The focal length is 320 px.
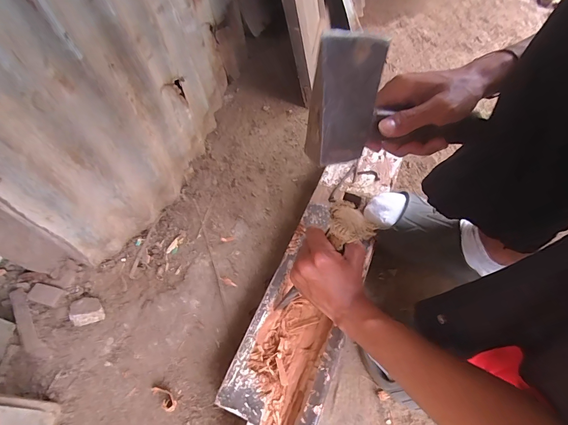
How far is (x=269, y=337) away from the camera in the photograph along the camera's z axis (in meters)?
0.472

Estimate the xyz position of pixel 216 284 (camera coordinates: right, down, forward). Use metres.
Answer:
(-0.122, 0.129, 0.568)

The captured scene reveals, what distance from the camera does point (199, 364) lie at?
493 millimetres

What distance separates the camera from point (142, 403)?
467 mm

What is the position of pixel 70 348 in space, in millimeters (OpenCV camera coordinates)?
(-347, 222, 516)

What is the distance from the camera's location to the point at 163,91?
0.585 meters

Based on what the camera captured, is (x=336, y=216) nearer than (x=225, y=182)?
Yes

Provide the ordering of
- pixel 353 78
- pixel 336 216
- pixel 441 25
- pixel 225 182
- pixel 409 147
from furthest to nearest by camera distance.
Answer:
1. pixel 441 25
2. pixel 225 182
3. pixel 336 216
4. pixel 409 147
5. pixel 353 78

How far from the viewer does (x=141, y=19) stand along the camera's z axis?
1.585 ft

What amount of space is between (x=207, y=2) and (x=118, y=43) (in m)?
0.315

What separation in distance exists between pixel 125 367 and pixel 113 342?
50mm

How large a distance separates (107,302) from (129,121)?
32.0cm

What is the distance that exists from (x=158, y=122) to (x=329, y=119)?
421mm

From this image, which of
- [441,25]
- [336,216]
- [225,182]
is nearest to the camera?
[336,216]

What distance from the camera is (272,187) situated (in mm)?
689

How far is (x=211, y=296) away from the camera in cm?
55.6

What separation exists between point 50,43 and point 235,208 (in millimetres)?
391

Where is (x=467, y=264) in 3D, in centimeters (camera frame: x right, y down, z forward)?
(30.1, 8.5, 52.0)

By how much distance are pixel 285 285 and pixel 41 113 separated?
1.320ft

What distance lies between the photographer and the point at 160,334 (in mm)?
522

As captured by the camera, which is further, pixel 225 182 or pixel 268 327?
pixel 225 182

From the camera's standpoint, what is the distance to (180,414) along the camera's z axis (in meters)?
0.457

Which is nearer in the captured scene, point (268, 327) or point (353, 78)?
point (353, 78)
